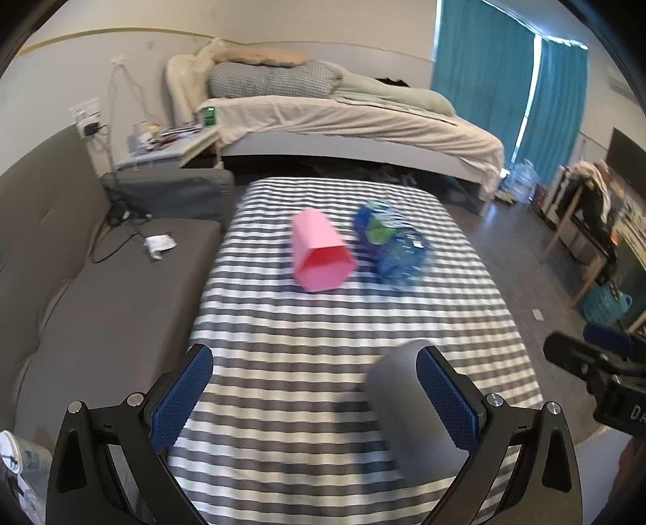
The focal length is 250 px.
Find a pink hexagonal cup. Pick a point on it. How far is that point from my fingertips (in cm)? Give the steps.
Where the fingertips would meet: pixel (313, 341), depth ≈ 13.1 cm
Pink hexagonal cup: pixel (320, 252), depth ≈ 24.9 cm
Forward = object depth - fingertip depth = 24.9 - 13.1 = 11.8 cm
Right of the fingertips ≈ 0.7 cm
Down from the fingertips ≈ -5.9 cm
Distance = √(forward² + right² + down²) = √(11.8² + 0.7² + (-5.9)²) = 13.2 cm
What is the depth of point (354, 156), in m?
1.323
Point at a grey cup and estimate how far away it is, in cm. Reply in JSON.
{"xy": [408, 408], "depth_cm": 15.1}
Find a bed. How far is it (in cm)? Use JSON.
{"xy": [343, 117], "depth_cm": 118.1}
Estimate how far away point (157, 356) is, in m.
0.409
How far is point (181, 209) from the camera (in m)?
0.722
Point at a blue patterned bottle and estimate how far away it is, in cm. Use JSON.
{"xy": [393, 246], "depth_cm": 25.9}
